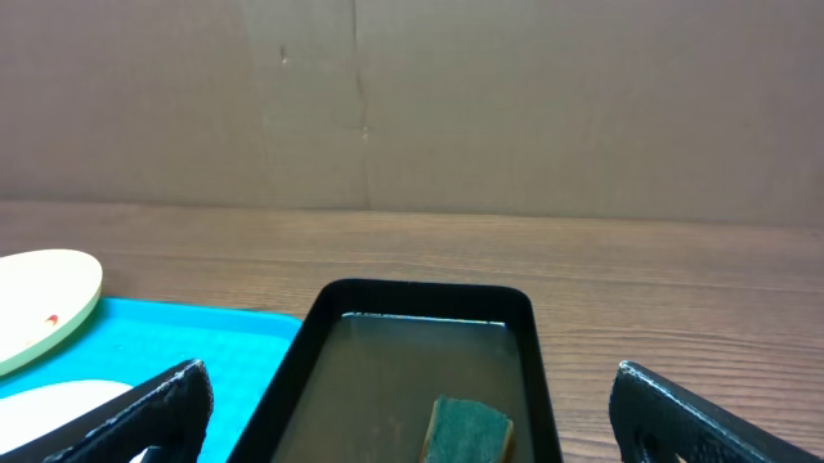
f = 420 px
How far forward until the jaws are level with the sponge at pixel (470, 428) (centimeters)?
The sponge at pixel (470, 428) is 10.9 cm ahead.

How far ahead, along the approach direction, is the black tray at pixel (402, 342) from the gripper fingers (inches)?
Something like 8.7 in.

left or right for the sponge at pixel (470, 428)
I'm going with right.

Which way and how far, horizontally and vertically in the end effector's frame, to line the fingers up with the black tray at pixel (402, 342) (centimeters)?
The gripper should go 0.7 cm left and 17.1 cm down.

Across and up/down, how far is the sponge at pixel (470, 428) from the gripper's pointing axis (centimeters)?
The sideways and vertical offset from the gripper's axis to the sponge at pixel (470, 428) is 3.7 cm right and 14.4 cm down.

